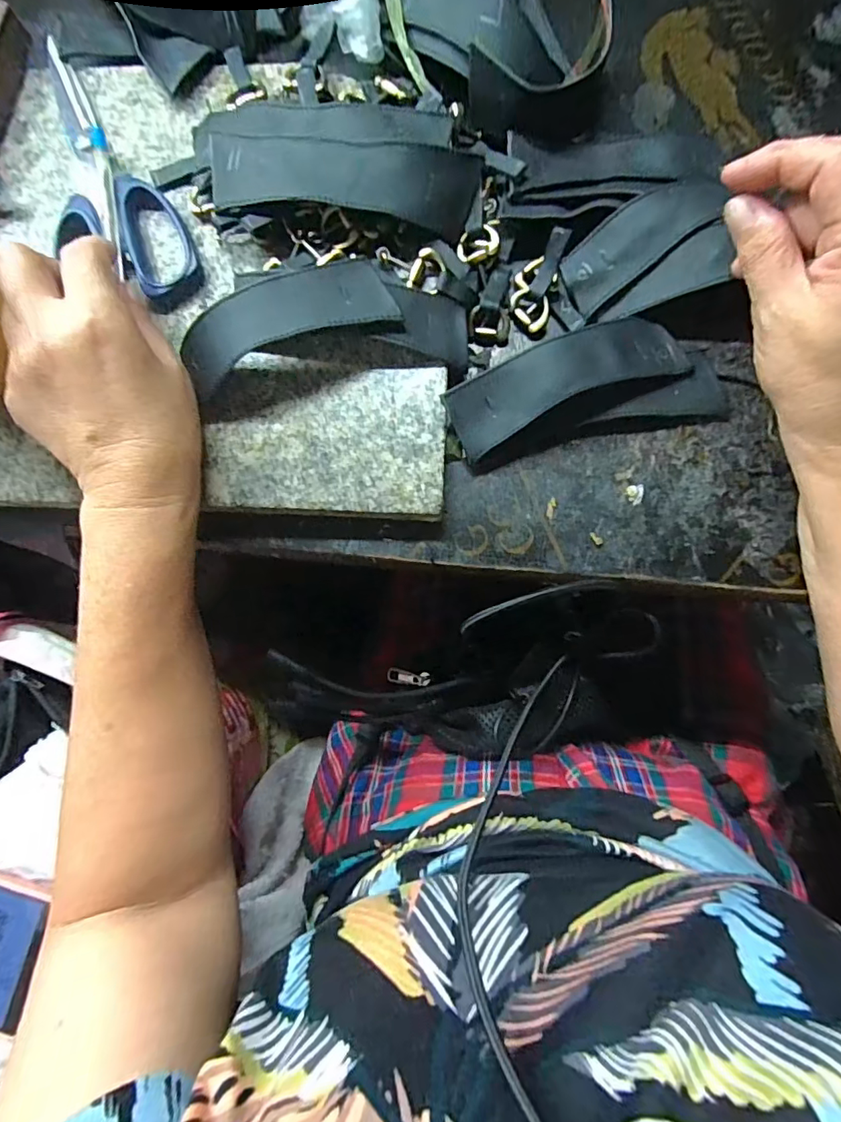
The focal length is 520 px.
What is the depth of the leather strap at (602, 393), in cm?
28.2
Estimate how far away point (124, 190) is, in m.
0.29
